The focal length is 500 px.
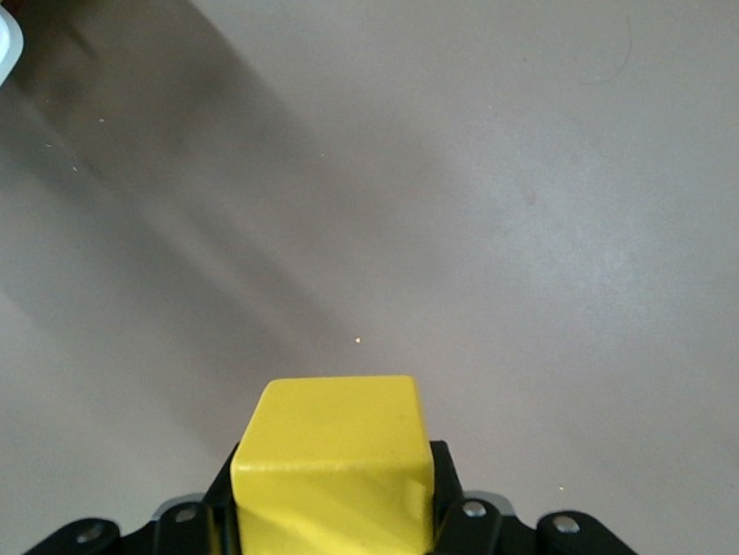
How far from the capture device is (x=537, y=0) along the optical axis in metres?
0.387

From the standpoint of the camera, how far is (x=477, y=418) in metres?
0.473

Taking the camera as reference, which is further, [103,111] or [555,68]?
[103,111]

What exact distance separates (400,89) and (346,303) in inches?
7.66

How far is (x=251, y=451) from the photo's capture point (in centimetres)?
12.3

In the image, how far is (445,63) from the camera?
407 millimetres

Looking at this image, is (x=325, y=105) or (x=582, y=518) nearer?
(x=582, y=518)

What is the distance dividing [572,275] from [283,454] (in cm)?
37.0

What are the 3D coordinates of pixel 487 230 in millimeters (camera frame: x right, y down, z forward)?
(103, -41, 432)

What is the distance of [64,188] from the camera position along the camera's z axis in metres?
0.482

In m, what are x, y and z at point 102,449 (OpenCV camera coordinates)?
(-0.296, 0.190, 0.547)

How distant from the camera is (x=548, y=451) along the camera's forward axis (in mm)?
471

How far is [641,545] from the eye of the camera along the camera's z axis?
0.479 metres

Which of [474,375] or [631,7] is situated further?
[474,375]

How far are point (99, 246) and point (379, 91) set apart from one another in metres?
0.310

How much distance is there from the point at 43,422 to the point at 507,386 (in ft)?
1.650

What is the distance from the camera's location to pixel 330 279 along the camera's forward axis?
46.3cm

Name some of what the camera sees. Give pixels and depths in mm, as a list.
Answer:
- block (334, 469): 116 mm
- drawer handle (7, 53): 316 mm
